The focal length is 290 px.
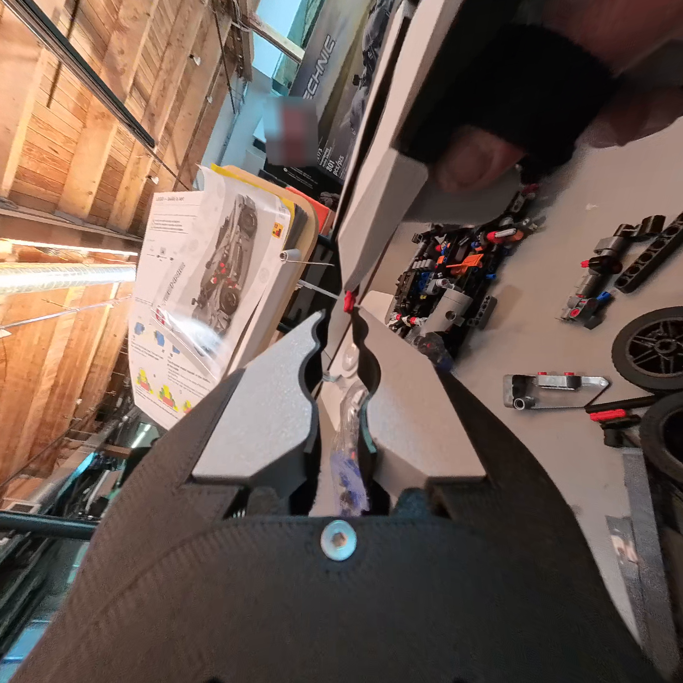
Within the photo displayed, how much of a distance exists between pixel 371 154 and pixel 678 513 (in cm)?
19.4

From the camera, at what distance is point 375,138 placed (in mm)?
99

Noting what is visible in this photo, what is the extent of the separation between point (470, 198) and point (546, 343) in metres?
0.147

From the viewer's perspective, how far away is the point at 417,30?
0.257 ft

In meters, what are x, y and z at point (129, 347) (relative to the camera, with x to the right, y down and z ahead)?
(-0.424, 0.012, 0.573)

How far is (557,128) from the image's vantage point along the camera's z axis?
0.080 meters

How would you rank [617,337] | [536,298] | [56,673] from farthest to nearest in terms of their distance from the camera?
1. [536,298]
2. [617,337]
3. [56,673]

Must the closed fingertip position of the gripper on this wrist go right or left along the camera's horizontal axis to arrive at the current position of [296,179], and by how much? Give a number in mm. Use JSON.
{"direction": "left", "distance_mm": 82}

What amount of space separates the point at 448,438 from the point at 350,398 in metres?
0.353

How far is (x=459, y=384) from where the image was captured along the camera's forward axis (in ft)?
0.288

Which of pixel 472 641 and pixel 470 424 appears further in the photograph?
pixel 470 424

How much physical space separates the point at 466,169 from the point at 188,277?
44.5cm

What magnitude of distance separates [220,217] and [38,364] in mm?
5351

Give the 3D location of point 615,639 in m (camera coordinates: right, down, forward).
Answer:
(0.040, 0.044, 0.042)

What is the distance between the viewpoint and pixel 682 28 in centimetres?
6.9

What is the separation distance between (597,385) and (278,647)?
201 mm

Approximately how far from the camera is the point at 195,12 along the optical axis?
4326mm

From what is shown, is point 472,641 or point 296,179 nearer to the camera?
point 472,641

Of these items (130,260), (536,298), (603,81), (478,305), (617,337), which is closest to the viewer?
(603,81)

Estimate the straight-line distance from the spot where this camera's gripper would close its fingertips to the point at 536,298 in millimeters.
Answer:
169

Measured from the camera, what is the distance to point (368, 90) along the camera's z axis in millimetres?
478

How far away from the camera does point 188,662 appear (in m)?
0.037

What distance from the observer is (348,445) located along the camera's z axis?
1.264 ft

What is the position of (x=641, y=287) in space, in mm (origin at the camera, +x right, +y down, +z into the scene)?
(173, -31, 165)

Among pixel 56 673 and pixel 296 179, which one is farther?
pixel 296 179

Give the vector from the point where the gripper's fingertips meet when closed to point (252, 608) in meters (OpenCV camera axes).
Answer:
(-0.013, 0.055, -0.110)

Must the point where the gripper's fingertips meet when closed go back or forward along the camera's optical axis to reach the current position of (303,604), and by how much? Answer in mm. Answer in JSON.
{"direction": "back", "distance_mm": 109}
